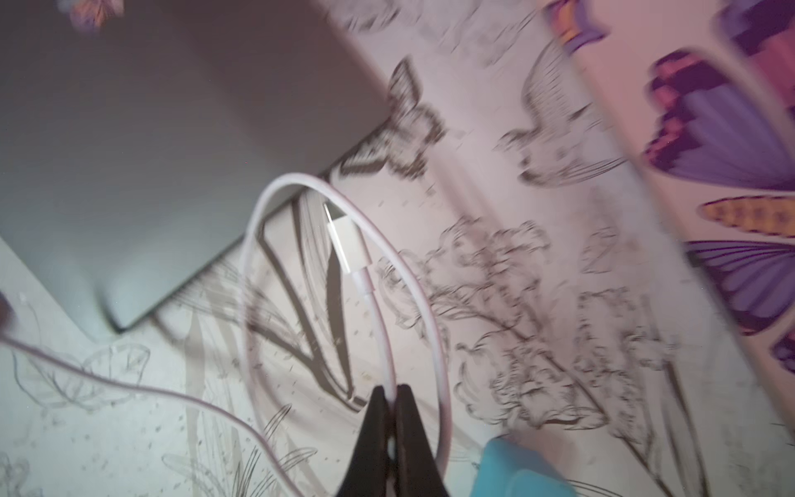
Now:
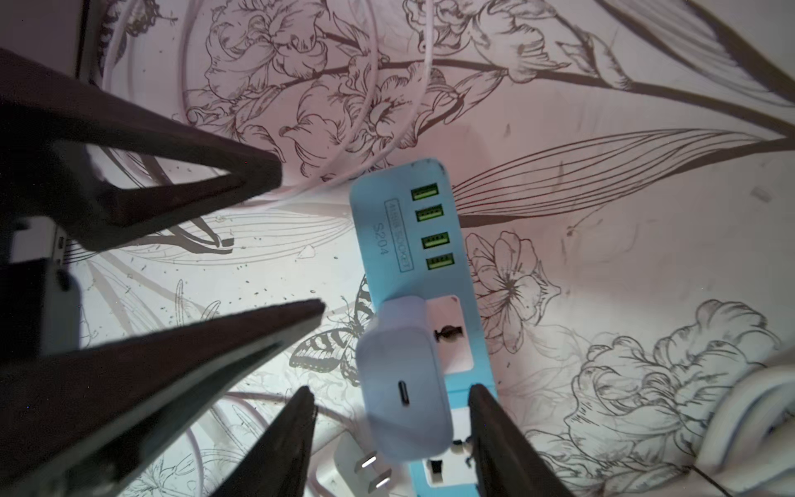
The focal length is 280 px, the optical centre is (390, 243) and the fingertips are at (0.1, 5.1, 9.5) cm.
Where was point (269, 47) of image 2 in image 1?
[485, 278]
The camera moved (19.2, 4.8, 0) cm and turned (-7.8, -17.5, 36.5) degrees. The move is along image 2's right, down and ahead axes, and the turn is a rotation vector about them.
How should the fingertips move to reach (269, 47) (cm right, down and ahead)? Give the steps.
In image 1: (485, 278)
Lens distortion: small
With the camera's turn undone = (485, 278) rotated by (7.8, 17.5, -36.5) degrees = (580, 140)
Shift in x = 580 - 269 = 311 px
Pixels from centre = 580 - 390 = 190 px
Depth = (focal length · move right - pixels from centre · move ahead) / shift = (280 · 19.2 - 190 · 0) / 311 = (5376 - 0) / 311 = 5376 / 311 = 17.3 cm
Right of the camera ≈ -7.5 cm
Down from the camera ≈ -11.3 cm
From the fingertips = (right, down, depth) - fingertips = (-7.5, -11.3, 17.3) - (0.1, 5.1, 9.5) = (-7.6, -16.4, 7.8) cm
Between the fingers? no
